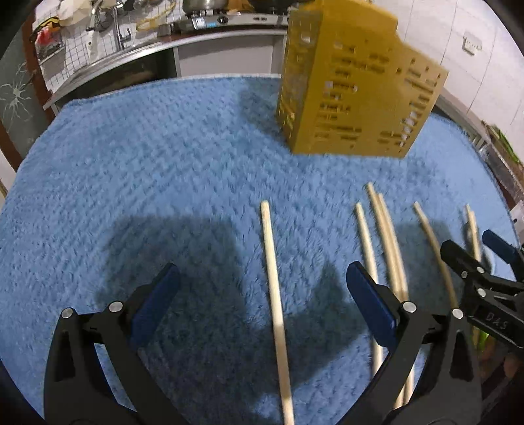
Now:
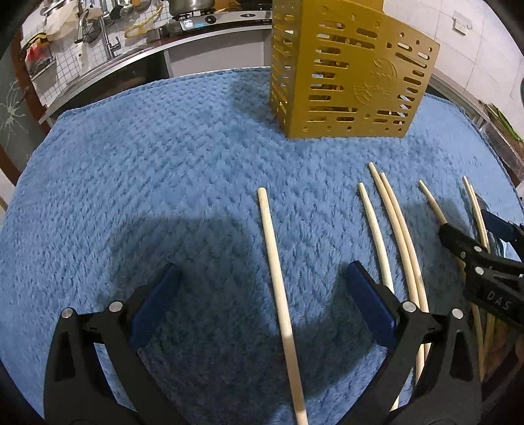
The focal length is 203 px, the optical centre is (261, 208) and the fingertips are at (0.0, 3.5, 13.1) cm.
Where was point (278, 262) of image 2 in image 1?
[276, 273]
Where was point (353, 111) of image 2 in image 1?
[357, 132]
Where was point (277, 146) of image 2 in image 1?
[281, 160]
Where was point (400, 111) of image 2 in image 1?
[402, 133]
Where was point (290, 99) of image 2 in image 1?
[298, 115]
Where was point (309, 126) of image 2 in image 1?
[314, 143]
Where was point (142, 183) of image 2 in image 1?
[148, 185]
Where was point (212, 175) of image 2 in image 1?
[217, 184]
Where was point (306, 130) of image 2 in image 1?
[310, 146]
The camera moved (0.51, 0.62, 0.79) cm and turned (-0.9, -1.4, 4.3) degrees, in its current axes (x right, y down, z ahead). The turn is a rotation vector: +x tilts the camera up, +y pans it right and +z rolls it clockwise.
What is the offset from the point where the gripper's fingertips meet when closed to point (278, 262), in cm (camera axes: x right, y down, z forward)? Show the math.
Match in image 1: (276, 273)
Lens distortion: small
Corrected for the turn = (276, 273) rotated by (0.9, 1.4, -4.3) degrees = (286, 268)
Parallax in x = 286 - 278 = 8 px, too small to triangulate
Depth: about 11.2 cm
Right of the camera = (x - centre x) * depth / focal length = (278 - 261) * 11.2 / 203 = 0.9 cm
Down from the camera = (y - centre y) * depth / focal length = (262 - 208) * 11.2 / 203 = 3.0 cm
From the fingertips = (right, down, depth) - fingertips = (0.9, 3.0, 11.2) - (0.0, 3.5, 13.1) = (0.9, -0.5, -1.9) cm
Between the fingers? yes
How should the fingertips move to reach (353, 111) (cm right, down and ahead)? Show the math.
Match in image 1: (357, 132)
Lens distortion: too large to triangulate
Depth: about 15.3 cm
Right of the camera: about 8.2 cm
Down from the camera: about -8.7 cm
From the fingertips = (right, down, depth) - fingertips = (8.2, -8.7, 15.3) - (0.0, 3.5, 13.1) = (8.2, -12.2, 2.2) cm
Between the fingers? no
